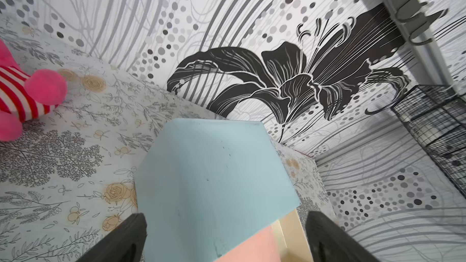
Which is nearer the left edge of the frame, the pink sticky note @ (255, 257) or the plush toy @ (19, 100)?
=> the plush toy
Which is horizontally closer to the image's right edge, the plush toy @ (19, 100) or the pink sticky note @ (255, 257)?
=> the pink sticky note
